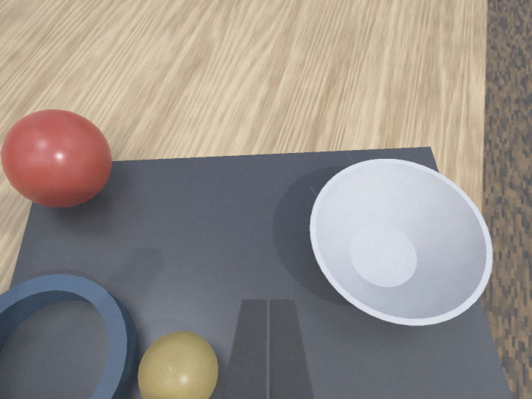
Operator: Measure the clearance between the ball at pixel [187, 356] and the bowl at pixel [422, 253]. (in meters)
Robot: 0.08
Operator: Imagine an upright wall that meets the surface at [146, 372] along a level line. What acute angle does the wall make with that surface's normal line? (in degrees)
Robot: 39
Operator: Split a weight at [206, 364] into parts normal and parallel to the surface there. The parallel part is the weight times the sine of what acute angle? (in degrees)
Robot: 53
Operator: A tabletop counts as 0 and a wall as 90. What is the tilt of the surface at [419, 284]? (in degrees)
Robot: 49
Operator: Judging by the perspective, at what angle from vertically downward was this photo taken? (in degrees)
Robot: 29
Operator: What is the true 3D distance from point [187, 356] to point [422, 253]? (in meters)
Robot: 0.16
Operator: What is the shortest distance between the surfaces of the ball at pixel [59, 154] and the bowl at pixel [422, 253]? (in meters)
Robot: 0.14
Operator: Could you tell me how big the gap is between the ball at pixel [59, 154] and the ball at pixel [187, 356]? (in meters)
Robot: 0.11
